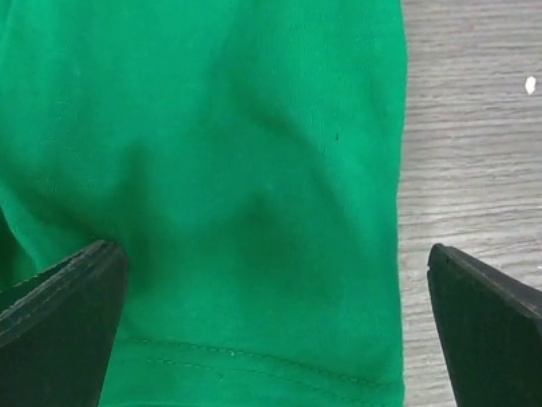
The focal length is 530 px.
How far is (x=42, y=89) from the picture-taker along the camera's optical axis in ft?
0.481

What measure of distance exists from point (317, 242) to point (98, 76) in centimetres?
8.0

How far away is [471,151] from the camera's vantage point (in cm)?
17.5

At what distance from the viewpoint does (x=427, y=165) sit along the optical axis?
17.4 centimetres

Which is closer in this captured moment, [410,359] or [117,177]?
[117,177]

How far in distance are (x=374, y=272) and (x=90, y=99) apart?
0.098m

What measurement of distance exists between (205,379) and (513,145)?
12.8cm

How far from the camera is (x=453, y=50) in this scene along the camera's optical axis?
173mm

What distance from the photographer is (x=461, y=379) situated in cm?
12.4

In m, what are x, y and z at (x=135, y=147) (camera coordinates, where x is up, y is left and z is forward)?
(0.016, 0.039, 0.153)

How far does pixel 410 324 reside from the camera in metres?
0.176

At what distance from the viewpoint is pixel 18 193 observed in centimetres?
14.8

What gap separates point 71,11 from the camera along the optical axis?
0.147m

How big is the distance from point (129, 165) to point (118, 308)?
1.60 inches

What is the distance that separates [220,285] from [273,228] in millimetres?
24

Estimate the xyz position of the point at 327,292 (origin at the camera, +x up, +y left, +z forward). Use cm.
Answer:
(-2.7, -1.7, 16.2)

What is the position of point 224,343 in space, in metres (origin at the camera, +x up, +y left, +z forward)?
(-0.043, 0.014, 0.164)

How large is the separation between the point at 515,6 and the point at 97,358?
0.559 feet

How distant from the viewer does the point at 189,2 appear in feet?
0.505

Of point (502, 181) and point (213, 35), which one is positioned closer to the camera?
point (213, 35)
